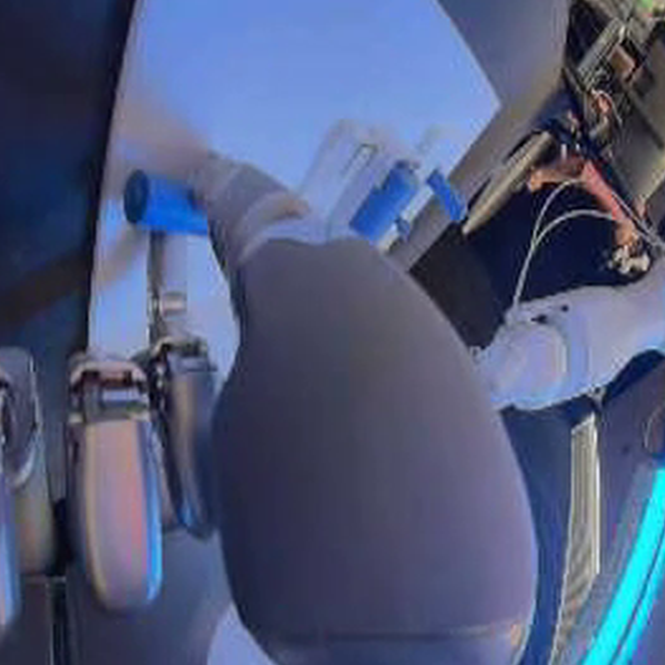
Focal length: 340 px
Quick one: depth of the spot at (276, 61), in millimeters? 98 mm
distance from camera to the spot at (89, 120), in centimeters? 6.5 cm
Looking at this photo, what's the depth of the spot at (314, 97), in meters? 0.125 m
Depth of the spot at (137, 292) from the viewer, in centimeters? 13.0 cm
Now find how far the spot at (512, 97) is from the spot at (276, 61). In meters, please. 0.385 m
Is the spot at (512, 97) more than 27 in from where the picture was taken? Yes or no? no
